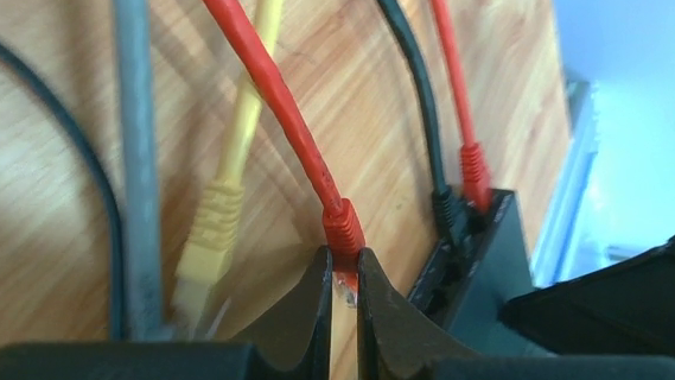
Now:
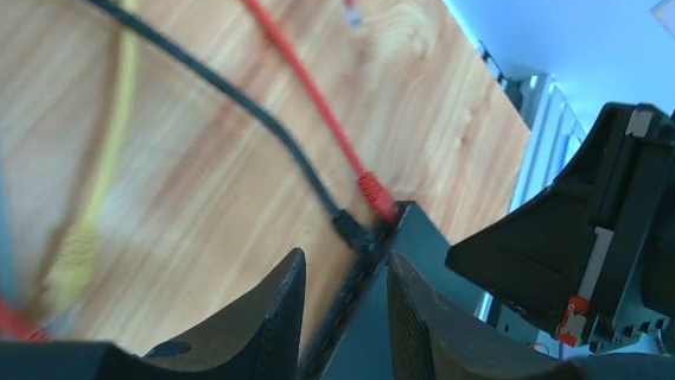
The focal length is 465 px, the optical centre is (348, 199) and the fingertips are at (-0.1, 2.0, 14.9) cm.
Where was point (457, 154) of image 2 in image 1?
[525, 146]
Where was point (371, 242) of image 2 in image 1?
[466, 234]
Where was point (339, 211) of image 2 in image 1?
[446, 186]
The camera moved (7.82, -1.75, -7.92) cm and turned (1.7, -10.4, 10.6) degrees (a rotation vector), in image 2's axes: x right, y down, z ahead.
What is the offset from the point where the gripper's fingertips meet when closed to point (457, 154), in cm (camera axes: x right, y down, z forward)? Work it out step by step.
Same point in image 1: (525, 146)
Lens distortion: small
Corrected for the turn = (525, 146) rotated by (-1.7, 10.4, -10.6) degrees = (615, 113)
Disparity in x = 615 - 457 = 158 px
Pixels from centre = 615 - 348 = 267 px
Depth = (focal length · move right - pixels from centre · move ahead) / disparity = (465 · 7.82 - 267 · (-7.92)) / 158 = (3636.3 - (-2114.64)) / 158 = 5750.94 / 158 = 36.4 cm
Right of the camera = (x - centre x) · depth / focal length = (457 - 348) · 36.4 / 465 = 8.5 cm
Down from the camera = (y - centre y) · depth / focal length = (154 - 199) · 36.4 / 465 = -3.5 cm
Offset = (right, down, depth) - fingertips = (8.5, -3.5, 36.4) - (-0.1, 2.0, 14.9) = (8.6, -5.5, 21.5) cm
Between the fingers? no
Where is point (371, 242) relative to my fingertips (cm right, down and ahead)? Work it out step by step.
Same point in image 1: (466, 234)
Lens distortion: small
Corrected for the turn = (466, 234) rotated by (-1.7, 10.4, -10.6) degrees = (567, 219)
Disparity in x = 567 - 371 = 196 px
Pixels from centre = 567 - 348 = 219 px
Depth = (focal length · move right - pixels from centre · move ahead) / disparity = (465 · 7.82 - 219 · (-7.92)) / 196 = (3636.3 - (-1734.48)) / 196 = 5370.78 / 196 = 27.4 cm
Right of the camera = (x - centre x) · depth / focal length = (371 - 348) · 27.4 / 465 = 1.4 cm
Down from the camera = (y - centre y) · depth / focal length = (242 - 199) · 27.4 / 465 = 2.5 cm
Offset = (right, down, depth) - fingertips = (1.4, 2.5, 27.4) - (-0.1, 2.0, 14.9) = (1.5, 0.5, 12.5) cm
Between the fingers? no
